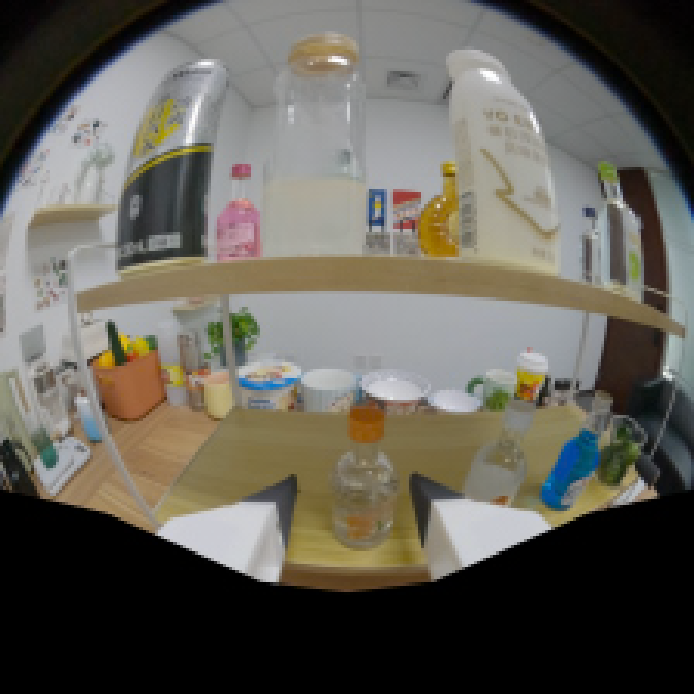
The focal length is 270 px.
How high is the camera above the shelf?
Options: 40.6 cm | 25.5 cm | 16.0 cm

16.0 cm

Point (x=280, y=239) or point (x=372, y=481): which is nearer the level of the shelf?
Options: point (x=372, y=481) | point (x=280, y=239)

point (x=372, y=481)

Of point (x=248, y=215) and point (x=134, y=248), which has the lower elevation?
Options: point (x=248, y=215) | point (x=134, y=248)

point (x=134, y=248)

